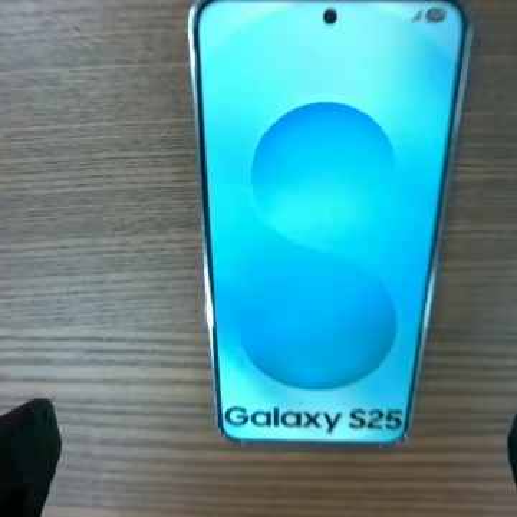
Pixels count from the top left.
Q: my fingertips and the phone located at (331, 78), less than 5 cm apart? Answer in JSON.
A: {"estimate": false}
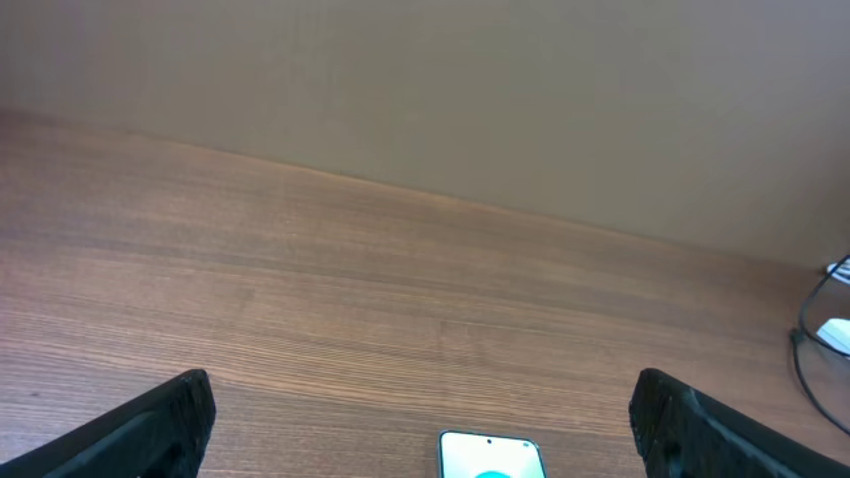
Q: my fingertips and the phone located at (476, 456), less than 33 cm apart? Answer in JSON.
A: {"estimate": true}
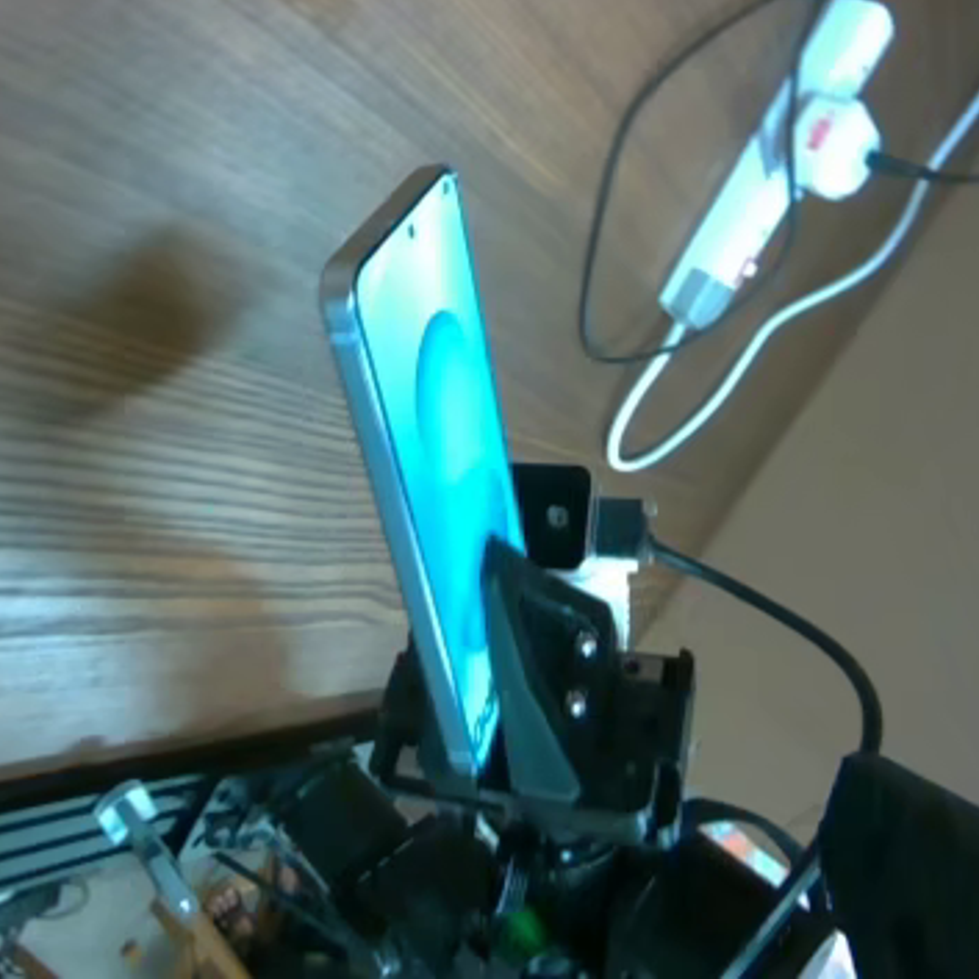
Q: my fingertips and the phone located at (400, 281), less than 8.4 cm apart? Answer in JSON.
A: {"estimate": false}
